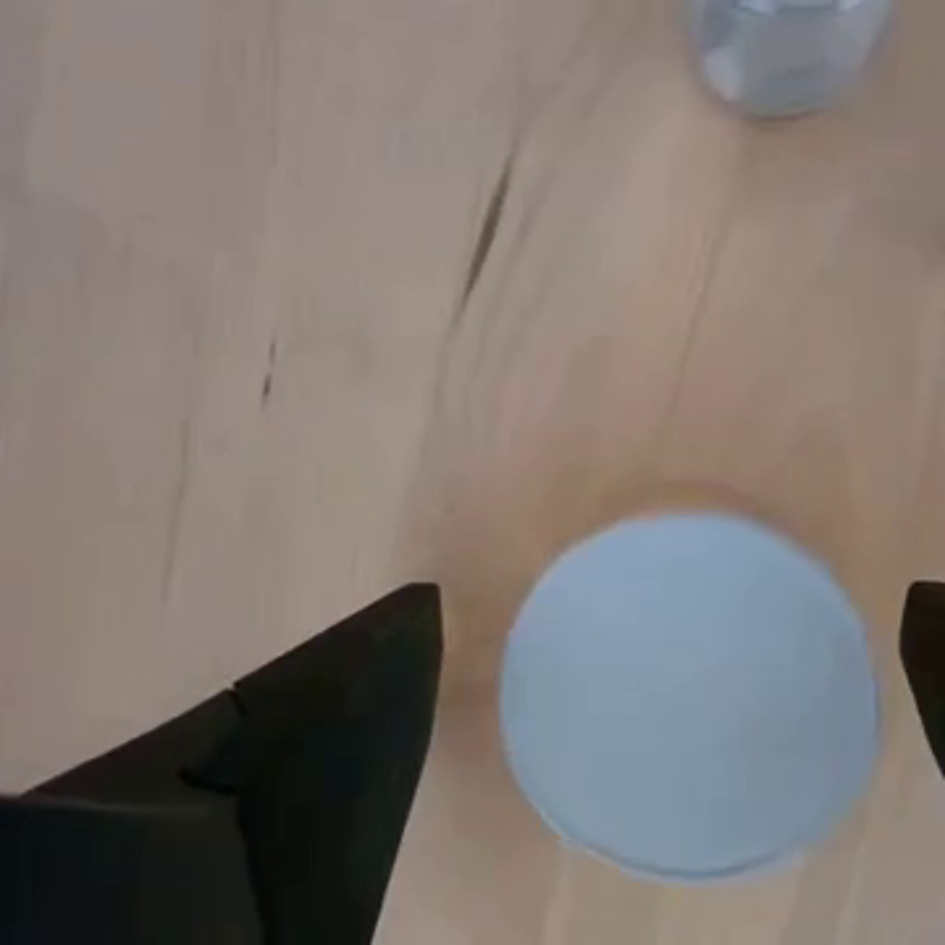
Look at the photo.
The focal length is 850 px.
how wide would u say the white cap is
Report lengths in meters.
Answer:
0.044
